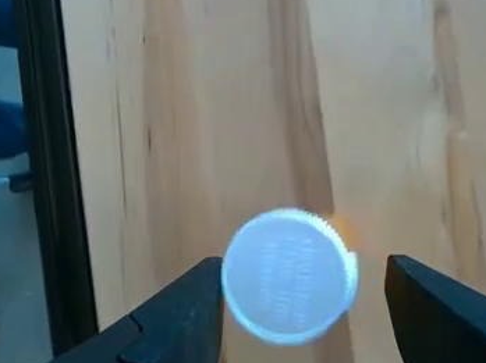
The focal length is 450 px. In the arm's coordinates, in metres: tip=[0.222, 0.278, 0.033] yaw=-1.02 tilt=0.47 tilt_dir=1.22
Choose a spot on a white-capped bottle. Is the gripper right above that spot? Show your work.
White-capped bottle: at (288, 277)
Where the gripper would land: (313, 272)
Gap right in the image ≈ 0.000 m
Gap up in the image ≈ 0.002 m
Image right, in the arm's axes = (cos(yaw), sin(yaw)) = (cos(-1.02), sin(-1.02)) = (0.523, -0.852)
Image up, in the arm's axes = (-sin(yaw), cos(yaw)) = (0.852, 0.523)
Move = gap right × image right + gap up × image up = 0.000 × (0.523, -0.852) + 0.002 × (0.852, 0.523) = (0.002, 0.001) m
New position = tip + move = (0.222, 0.278) + (0.002, 0.001) = (0.224, 0.279) m
Distance to move = √(0.002² + 0.001²) = 0.002 m
Lined up (within 0.02 m)? 0.002 < 0.02, so yes
